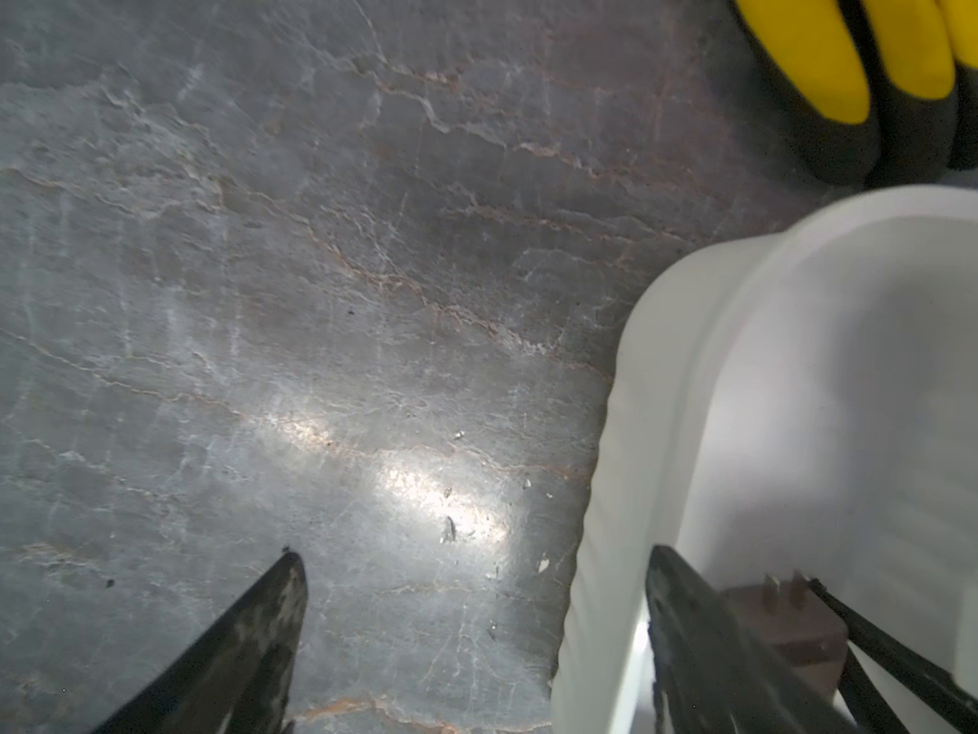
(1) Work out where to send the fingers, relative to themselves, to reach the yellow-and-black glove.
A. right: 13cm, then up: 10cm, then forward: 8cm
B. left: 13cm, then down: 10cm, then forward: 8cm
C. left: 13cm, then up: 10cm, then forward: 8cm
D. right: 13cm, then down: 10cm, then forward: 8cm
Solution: A.
